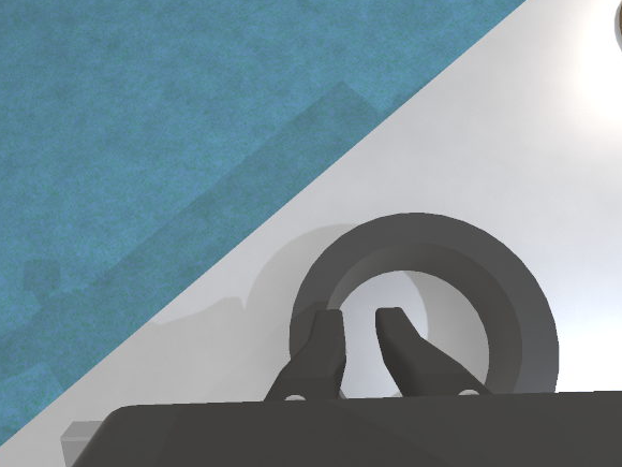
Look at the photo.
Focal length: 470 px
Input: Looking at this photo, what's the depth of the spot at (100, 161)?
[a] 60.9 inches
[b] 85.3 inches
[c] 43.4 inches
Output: [c] 43.4 inches
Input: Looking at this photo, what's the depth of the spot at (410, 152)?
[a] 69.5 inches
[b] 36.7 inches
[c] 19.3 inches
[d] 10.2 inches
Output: [d] 10.2 inches
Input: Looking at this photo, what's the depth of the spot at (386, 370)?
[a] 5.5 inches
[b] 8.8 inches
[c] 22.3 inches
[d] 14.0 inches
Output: [b] 8.8 inches
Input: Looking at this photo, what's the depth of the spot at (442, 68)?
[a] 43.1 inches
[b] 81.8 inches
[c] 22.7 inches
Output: [a] 43.1 inches
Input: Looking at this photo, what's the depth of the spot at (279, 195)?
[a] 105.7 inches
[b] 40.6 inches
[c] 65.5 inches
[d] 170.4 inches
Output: [b] 40.6 inches
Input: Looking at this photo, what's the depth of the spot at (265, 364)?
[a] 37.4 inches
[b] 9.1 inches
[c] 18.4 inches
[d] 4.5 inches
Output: [b] 9.1 inches
